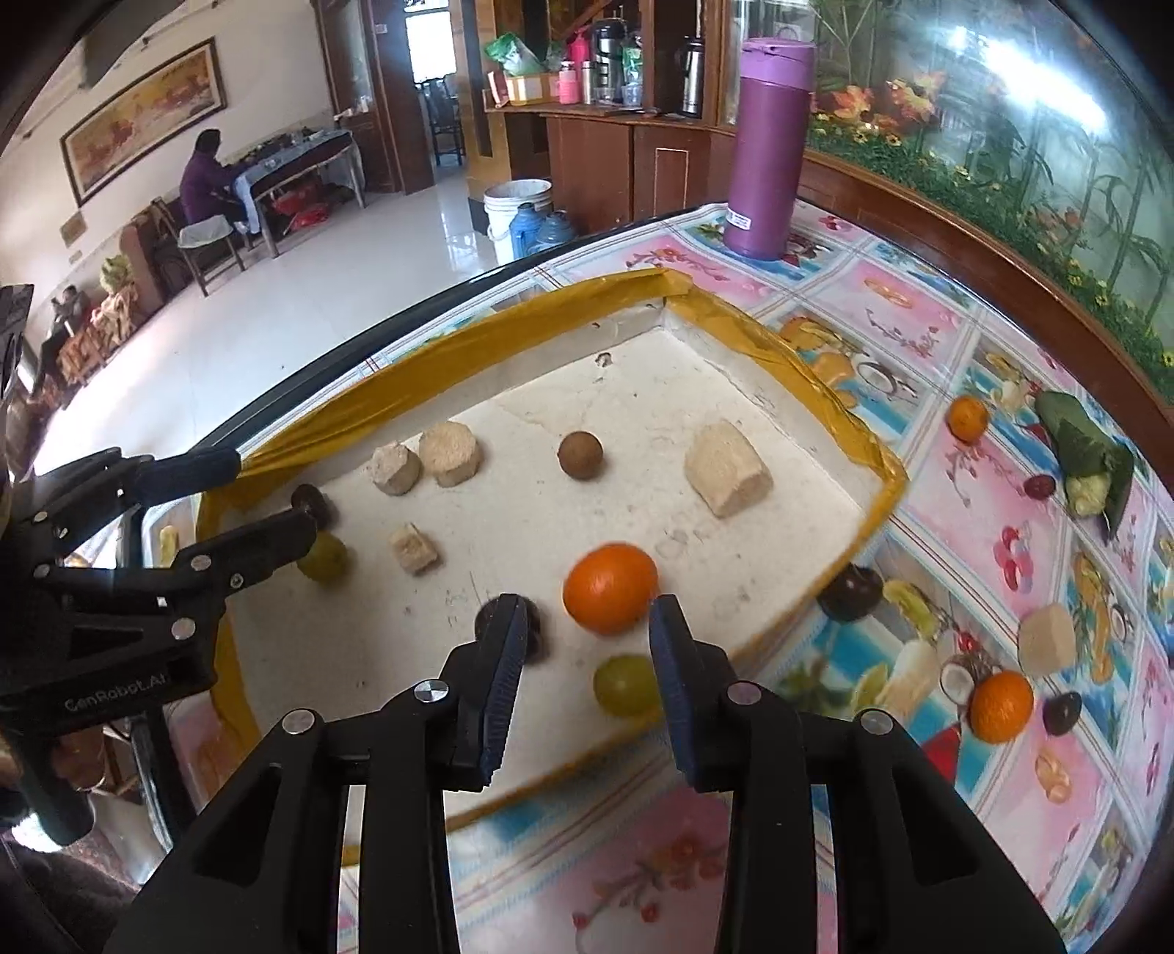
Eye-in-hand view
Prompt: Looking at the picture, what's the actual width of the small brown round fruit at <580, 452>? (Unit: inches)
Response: I'd put it at 0.8 in.

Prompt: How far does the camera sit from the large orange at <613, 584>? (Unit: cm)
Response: Somewhere near 15.4 cm.

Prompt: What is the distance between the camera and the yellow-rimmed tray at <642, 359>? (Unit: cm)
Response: It's about 25.6 cm away.

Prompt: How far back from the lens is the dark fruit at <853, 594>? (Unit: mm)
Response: Estimated at 157 mm.

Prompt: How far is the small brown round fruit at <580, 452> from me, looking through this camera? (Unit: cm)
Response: About 20.3 cm from the camera.

